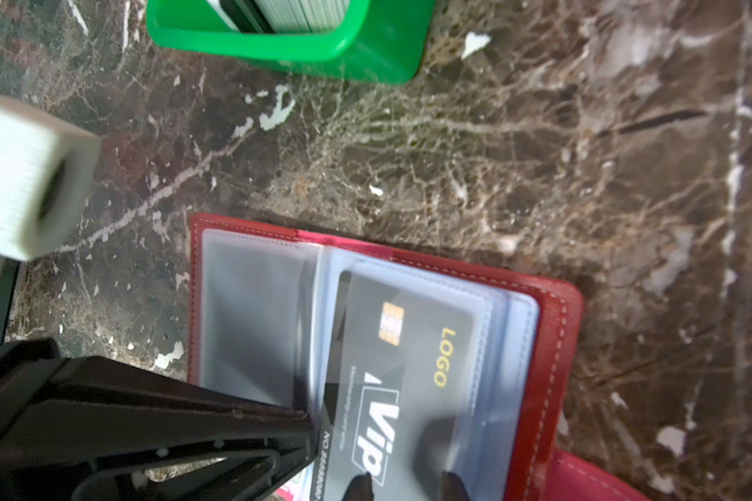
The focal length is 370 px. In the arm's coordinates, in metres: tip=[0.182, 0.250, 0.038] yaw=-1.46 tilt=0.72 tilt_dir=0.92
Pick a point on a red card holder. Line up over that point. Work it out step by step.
Red card holder: pixel (559, 299)
Spot straight below the gripper: (416, 478)
Error right in the picture ~ 0.035 m
Error up in the picture ~ 0.047 m
Picture right, in the arm's axes = (cos(yaw), sin(yaw)) = (cos(-1.46), sin(-1.46)) = (0.111, -0.994)
Picture up, in the arm's axes = (-sin(yaw), cos(yaw)) = (0.994, 0.111)
Move = error right * picture right + error up * picture up = 0.035 * (0.111, -0.994) + 0.047 * (0.994, 0.111) = (0.051, -0.030) m
Target = tip + move = (0.182, 0.250) + (0.051, -0.030) = (0.233, 0.220) m
Length of the move = sqrt(0.051**2 + (-0.030)**2) = 0.059 m
Lined up before moving (within 0.02 m)? 0.059 >= 0.02, so no
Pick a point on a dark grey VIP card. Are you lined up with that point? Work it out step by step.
Dark grey VIP card: pixel (400, 371)
Spot straight below the gripper: (416, 478)
Error right in the picture ~ -0.006 m
Error up in the picture ~ 0.027 m
Picture right, in the arm's axes = (cos(yaw), sin(yaw)) = (cos(-1.46), sin(-1.46)) = (0.111, -0.994)
Picture up, in the arm's axes = (-sin(yaw), cos(yaw)) = (0.994, 0.111)
Move = error right * picture right + error up * picture up = -0.006 * (0.111, -0.994) + 0.027 * (0.994, 0.111) = (0.026, 0.009) m
Target = tip + move = (0.182, 0.250) + (0.026, 0.009) = (0.208, 0.259) m
Length of the move = sqrt(0.026**2 + 0.009**2) = 0.028 m
Lined up (within 0.02 m)? 0.028 >= 0.02, so no
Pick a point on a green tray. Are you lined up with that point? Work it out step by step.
Green tray: pixel (374, 48)
Spot straight below the gripper: (416, 478)
Error right in the picture ~ -0.006 m
Error up in the picture ~ 0.109 m
Picture right, in the arm's axes = (cos(yaw), sin(yaw)) = (cos(-1.46), sin(-1.46)) = (0.111, -0.994)
Picture up, in the arm's axes = (-sin(yaw), cos(yaw)) = (0.994, 0.111)
Move = error right * picture right + error up * picture up = -0.006 * (0.111, -0.994) + 0.109 * (0.994, 0.111) = (0.108, 0.018) m
Target = tip + move = (0.182, 0.250) + (0.108, 0.018) = (0.290, 0.268) m
Length of the move = sqrt(0.108**2 + 0.018**2) = 0.109 m
Lined up (within 0.02 m)? 0.109 >= 0.02, so no
